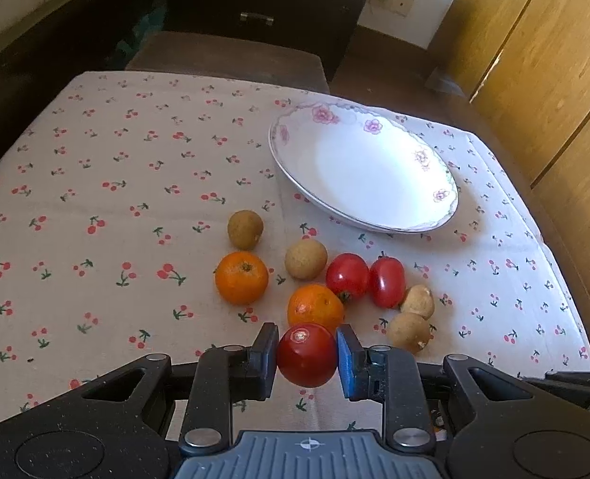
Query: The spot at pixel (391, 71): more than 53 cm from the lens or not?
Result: yes
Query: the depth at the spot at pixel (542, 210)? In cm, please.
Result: 73.4 cm
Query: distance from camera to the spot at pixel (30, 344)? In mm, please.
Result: 156 mm
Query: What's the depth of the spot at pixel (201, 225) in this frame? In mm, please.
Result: 250 mm
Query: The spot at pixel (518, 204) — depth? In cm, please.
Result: 39.4 cm
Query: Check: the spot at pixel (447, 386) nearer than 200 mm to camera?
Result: yes
